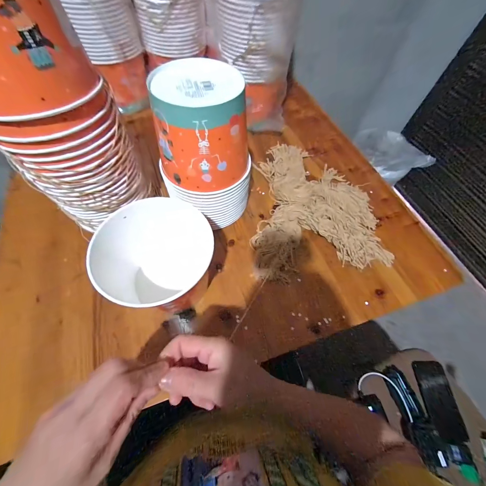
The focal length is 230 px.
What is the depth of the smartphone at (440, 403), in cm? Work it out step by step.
Opposite edges: (424, 361), (456, 445)
Physical size parallel to the image plane ≈ 23.4 cm
Apparent size = sqrt((456 - 424)^2 + (445 - 361)^2) = 90 px
Distance from the camera = focal length * physical size / apparent size = 230 * 23.4 / 90 = 59.8 cm
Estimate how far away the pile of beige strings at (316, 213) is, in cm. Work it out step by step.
Opposite edges: (255, 256), (394, 256)
Physical size parallel to the image plane ≈ 31.1 cm
Apparent size = 394 - 255 = 139 px
Distance from the camera = focal length * physical size / apparent size = 230 * 31.1 / 139 = 51.5 cm
